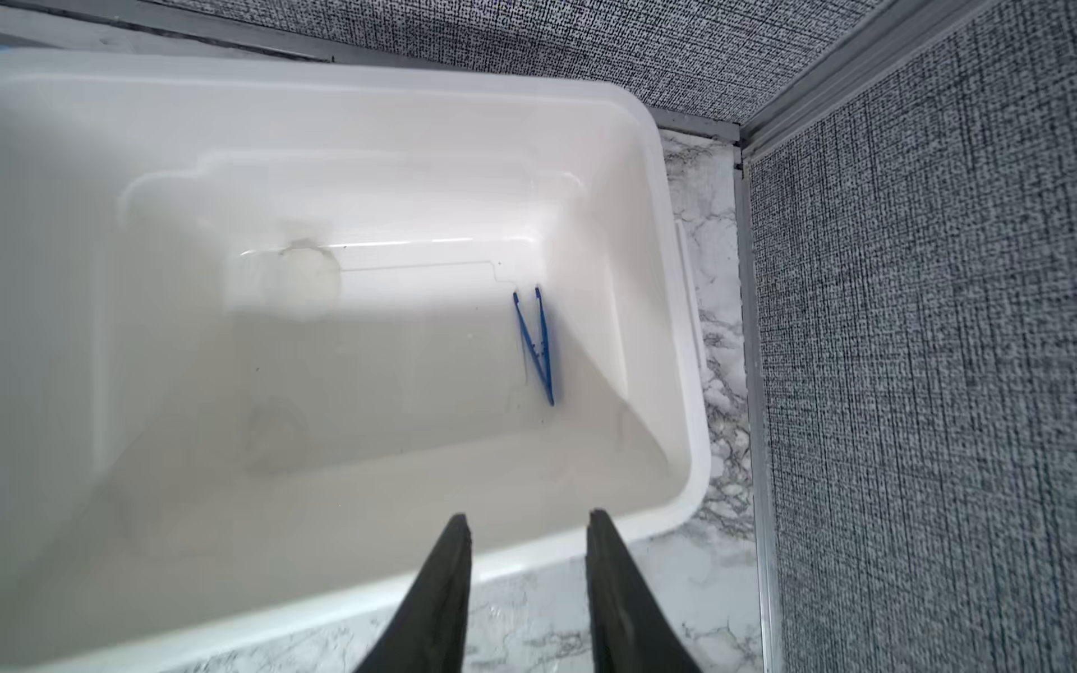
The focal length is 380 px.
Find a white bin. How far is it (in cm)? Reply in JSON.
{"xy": [278, 234], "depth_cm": 31.0}
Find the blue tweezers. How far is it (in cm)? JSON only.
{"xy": [544, 370], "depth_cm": 36.4}
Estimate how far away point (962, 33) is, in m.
0.314
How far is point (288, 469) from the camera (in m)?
0.305
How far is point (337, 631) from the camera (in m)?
0.303
